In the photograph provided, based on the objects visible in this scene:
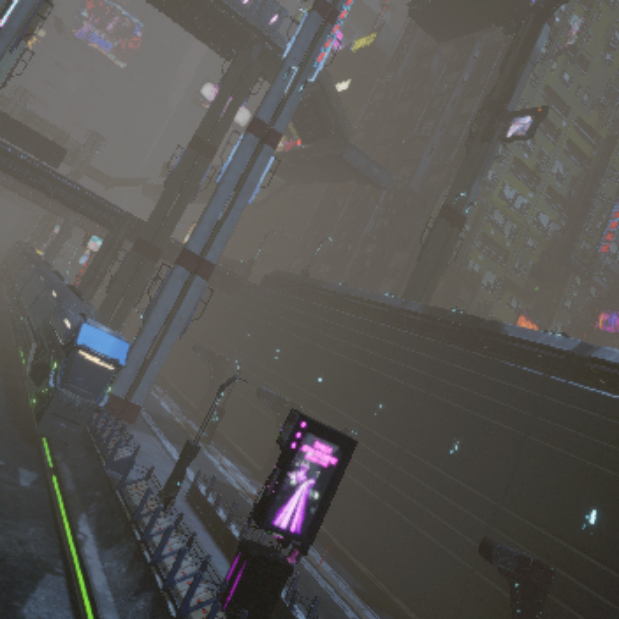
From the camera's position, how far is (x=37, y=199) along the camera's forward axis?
6868cm

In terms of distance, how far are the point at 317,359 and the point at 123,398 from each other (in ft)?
47.5

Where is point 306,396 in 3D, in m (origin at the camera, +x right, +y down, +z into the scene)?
(-0.46, 5.57, 39.64)

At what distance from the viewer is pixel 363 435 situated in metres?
34.4

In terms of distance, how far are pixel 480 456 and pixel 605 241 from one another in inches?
1973

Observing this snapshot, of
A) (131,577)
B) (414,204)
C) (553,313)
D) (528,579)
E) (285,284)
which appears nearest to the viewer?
(131,577)

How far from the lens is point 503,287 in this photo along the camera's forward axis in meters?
64.7

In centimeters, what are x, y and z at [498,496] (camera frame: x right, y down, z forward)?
(788, 778, 2737)

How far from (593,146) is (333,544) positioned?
56569 millimetres

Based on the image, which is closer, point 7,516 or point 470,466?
point 7,516

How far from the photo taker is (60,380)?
77.6ft

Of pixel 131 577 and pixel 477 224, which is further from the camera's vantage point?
pixel 477 224

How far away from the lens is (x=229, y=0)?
4209cm

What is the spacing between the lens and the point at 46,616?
1458 centimetres

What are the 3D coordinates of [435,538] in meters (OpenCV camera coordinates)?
(5.44, 10.17, 28.81)

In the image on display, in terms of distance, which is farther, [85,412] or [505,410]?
[505,410]

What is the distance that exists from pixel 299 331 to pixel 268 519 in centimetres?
2708

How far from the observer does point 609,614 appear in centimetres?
2266

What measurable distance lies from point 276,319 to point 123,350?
22.1m

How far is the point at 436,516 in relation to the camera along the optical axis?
29042 millimetres

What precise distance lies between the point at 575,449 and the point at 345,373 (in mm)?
15096

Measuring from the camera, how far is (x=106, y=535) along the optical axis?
19451mm

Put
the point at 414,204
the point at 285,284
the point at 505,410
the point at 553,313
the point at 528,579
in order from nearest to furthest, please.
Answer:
the point at 528,579
the point at 505,410
the point at 285,284
the point at 414,204
the point at 553,313
